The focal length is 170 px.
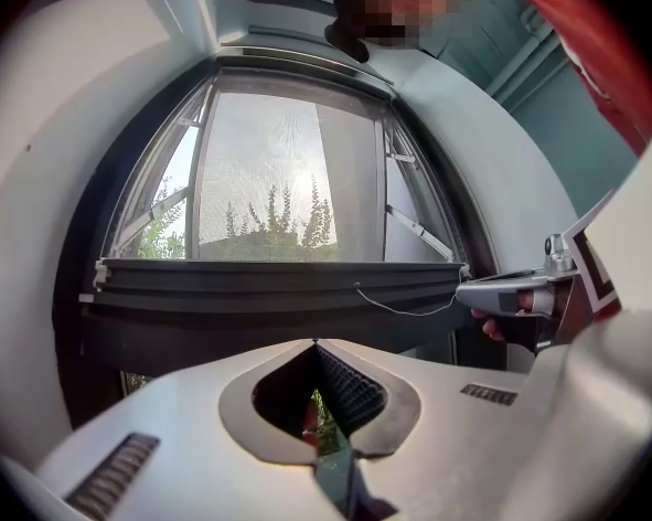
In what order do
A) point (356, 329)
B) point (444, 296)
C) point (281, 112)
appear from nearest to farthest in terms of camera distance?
point (356, 329)
point (444, 296)
point (281, 112)

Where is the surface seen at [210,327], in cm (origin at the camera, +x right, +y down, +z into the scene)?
(-11.8, 6.9, 14.3)

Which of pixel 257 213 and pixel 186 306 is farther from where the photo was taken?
pixel 257 213

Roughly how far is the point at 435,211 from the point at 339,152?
406 mm

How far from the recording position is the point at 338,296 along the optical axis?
19.8 cm

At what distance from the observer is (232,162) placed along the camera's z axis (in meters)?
0.447

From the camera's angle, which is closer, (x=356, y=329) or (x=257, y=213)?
(x=356, y=329)

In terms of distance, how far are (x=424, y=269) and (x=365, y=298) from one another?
128 millimetres

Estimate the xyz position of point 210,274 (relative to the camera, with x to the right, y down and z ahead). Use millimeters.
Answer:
(-121, 15, 152)

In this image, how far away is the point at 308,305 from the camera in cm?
18.4

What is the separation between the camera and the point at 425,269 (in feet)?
0.850

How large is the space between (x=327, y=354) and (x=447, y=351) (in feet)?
1.618

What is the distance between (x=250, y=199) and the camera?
0.484 meters

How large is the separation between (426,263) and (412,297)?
0.227 feet

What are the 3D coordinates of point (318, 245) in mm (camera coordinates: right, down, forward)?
(-27, -52, 578)

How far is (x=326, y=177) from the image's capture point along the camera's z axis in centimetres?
56.3

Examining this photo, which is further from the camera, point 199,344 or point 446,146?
point 446,146

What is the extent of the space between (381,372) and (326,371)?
3.8 centimetres

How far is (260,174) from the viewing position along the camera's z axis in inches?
19.13

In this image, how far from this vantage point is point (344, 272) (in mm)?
208

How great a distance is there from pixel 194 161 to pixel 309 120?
0.430 metres

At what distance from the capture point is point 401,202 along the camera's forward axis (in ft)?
1.853

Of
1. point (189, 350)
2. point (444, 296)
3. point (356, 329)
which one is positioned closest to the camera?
point (189, 350)
